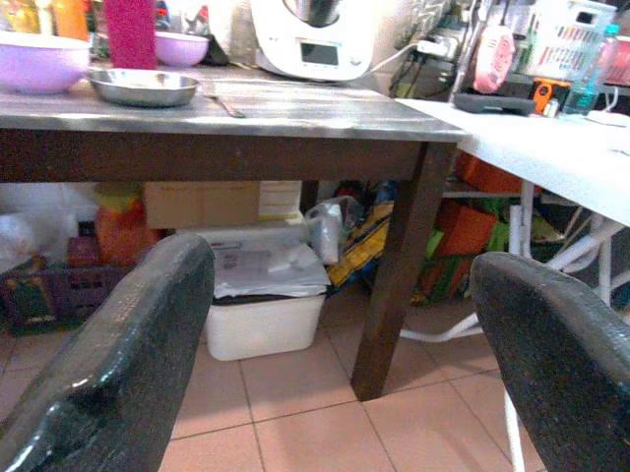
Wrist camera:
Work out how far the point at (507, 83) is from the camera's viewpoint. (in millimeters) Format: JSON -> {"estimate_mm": 1068}
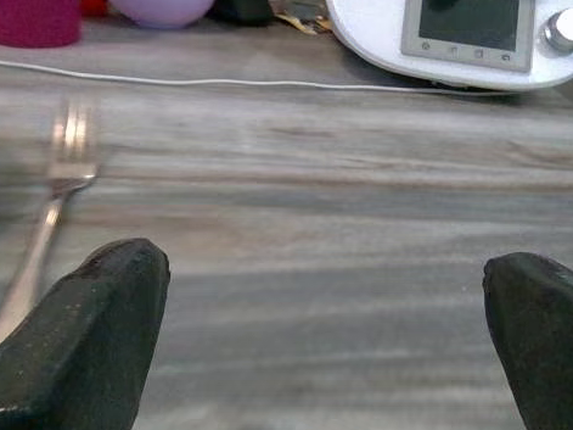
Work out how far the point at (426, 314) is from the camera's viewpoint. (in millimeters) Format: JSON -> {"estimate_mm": 195}
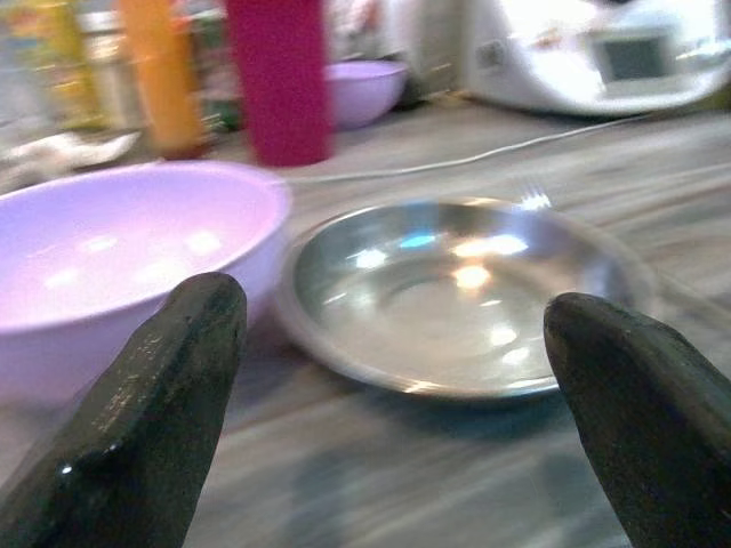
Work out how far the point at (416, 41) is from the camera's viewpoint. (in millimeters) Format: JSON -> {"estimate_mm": 640}
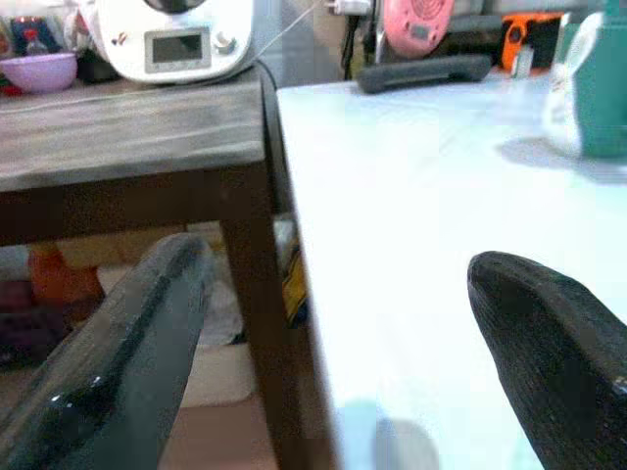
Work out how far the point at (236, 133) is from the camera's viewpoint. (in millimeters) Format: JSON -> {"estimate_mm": 448}
